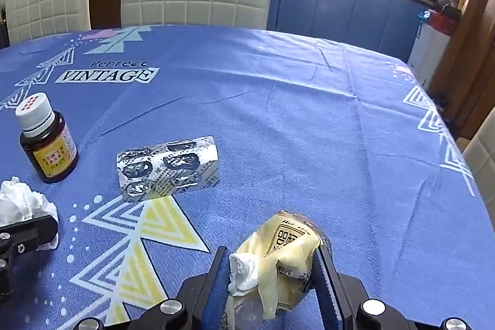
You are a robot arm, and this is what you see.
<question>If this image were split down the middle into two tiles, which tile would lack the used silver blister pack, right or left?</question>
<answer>right</answer>
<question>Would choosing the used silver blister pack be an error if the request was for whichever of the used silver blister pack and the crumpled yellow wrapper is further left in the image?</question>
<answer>no</answer>
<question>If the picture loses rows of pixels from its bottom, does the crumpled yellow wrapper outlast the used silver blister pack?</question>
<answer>no</answer>
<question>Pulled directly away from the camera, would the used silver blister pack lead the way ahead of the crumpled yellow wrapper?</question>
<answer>yes</answer>
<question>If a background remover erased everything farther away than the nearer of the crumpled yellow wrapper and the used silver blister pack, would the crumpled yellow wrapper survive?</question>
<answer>yes</answer>
